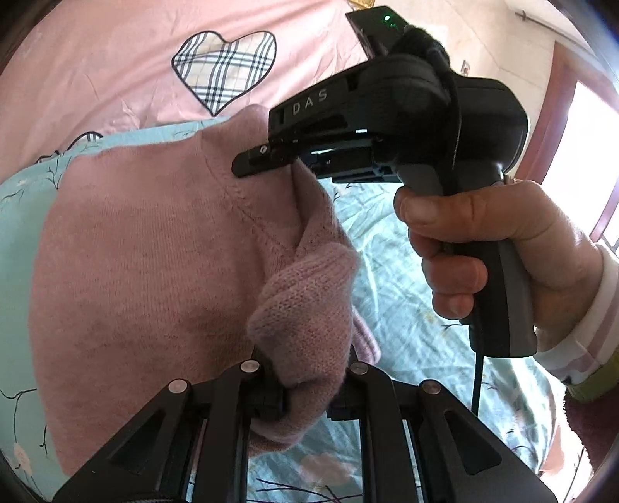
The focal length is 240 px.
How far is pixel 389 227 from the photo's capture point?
30.7cm

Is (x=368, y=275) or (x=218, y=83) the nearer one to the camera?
(x=368, y=275)

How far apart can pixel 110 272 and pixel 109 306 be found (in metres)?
0.025

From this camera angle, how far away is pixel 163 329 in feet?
0.379

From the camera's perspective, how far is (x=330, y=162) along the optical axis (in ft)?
0.465

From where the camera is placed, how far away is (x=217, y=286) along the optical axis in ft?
0.449

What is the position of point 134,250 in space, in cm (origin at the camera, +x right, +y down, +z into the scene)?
(-11.6, -0.7, 13.3)

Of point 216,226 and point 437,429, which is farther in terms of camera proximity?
point 216,226

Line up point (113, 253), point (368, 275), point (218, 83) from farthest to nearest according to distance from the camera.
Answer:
point (218, 83)
point (368, 275)
point (113, 253)

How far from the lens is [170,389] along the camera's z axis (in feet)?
0.209

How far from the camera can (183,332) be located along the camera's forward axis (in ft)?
0.391

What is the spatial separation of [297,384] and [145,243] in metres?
0.135

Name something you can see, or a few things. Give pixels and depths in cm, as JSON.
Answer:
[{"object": "pink knit sweater", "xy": [155, 263], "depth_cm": 13.2}]

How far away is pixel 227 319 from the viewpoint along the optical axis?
0.427 ft

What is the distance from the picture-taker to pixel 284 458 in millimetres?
111

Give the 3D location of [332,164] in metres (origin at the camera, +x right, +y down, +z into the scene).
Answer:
(0.017, -0.060, 0.141)

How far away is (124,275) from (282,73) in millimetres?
533
